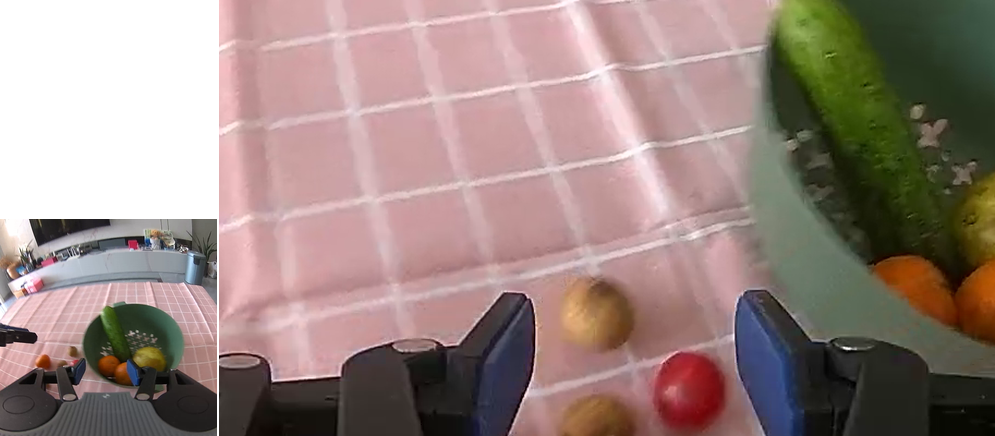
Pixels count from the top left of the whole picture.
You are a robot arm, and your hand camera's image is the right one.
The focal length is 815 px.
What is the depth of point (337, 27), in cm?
36.4
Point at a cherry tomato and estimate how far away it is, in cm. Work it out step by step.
Location: (690, 391)
Edge pixels: (652, 391), (726, 391)
Apparent size = 726 - 652 = 74 px
Physical size ≈ 2.7 cm
Distance = focal length × physical size / apparent size = 815 × 2.7 / 74 = 29.7 cm
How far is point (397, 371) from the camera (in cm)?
9.7
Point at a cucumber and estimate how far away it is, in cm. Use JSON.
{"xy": [860, 128], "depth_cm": 29.5}
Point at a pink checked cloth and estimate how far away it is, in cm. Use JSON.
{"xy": [303, 42], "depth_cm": 35.4}
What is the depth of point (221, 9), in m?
0.35
